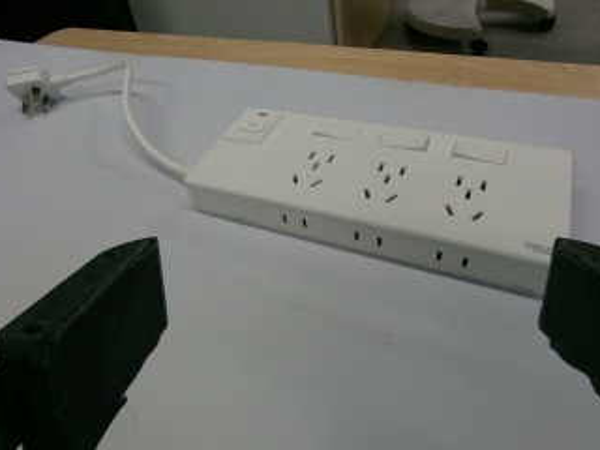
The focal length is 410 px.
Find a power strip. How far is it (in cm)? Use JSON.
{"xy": [387, 192], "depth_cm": 22.2}
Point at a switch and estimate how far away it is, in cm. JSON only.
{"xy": [254, 128], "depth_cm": 27.7}
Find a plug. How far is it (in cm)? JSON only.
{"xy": [25, 87], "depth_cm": 37.6}
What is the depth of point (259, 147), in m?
0.265
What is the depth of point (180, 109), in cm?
36.0
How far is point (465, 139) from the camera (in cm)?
24.6
